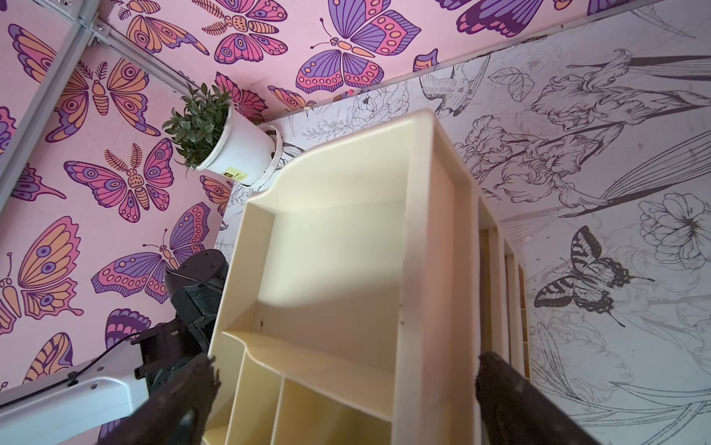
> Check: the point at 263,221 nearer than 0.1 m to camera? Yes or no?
No.
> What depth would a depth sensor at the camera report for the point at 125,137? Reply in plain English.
0.617 m.
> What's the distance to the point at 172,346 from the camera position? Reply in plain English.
Roughly 0.319 m from the viewpoint.
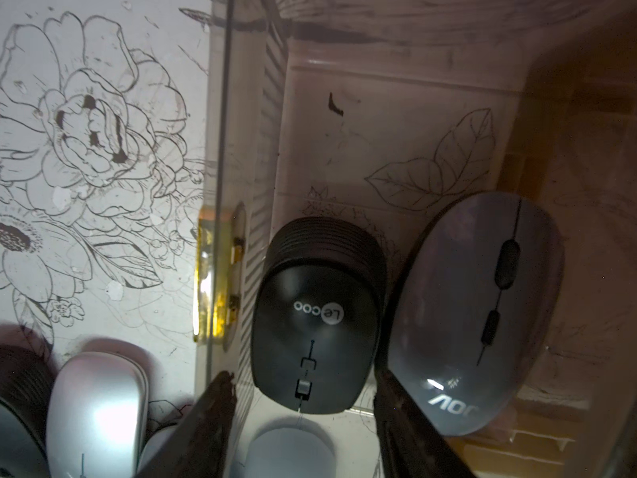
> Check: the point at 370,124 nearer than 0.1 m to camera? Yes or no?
No.
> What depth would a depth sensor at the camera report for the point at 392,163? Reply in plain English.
0.141 m.
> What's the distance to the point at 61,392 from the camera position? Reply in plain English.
Roughly 0.152 m from the viewpoint.
